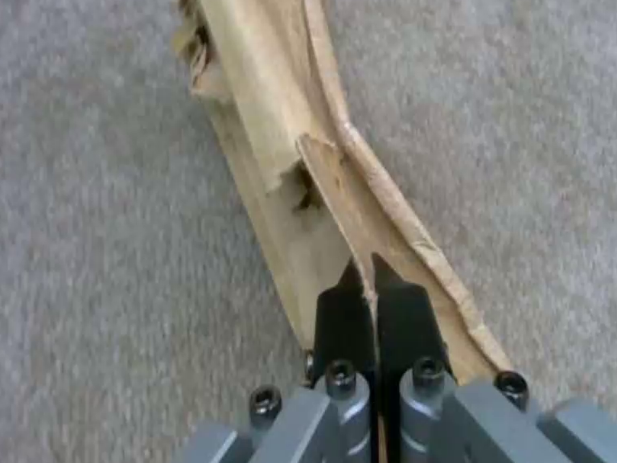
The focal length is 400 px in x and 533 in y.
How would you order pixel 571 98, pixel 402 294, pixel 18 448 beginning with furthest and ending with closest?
pixel 571 98 > pixel 18 448 > pixel 402 294

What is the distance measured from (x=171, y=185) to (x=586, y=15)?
11.67 inches

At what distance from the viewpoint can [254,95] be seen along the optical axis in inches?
4.59

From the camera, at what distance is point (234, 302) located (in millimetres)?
157

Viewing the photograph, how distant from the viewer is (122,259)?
155mm

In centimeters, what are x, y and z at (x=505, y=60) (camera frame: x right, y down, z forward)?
(12.3, -8.0, 23.8)

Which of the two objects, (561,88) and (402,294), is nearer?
(402,294)

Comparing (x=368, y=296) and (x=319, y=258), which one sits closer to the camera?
(x=368, y=296)

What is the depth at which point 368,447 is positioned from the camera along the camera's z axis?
0.291 feet

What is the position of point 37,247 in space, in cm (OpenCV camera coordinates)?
(-9.9, 0.4, 15.1)

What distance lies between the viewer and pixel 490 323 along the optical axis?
0.174 m

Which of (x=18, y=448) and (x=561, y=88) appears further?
(x=561, y=88)

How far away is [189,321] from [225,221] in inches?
1.35

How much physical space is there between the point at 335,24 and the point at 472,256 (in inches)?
4.73

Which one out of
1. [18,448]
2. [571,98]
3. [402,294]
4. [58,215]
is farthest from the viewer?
[571,98]

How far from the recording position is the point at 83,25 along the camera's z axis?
18.9 centimetres

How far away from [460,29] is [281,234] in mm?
171

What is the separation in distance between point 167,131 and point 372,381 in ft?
0.425

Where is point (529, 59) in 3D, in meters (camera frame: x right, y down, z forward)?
(0.141, -0.083, 0.243)

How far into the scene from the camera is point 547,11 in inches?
10.40

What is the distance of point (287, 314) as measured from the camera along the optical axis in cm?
15.8

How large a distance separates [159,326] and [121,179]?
50 mm

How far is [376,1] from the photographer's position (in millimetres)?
234
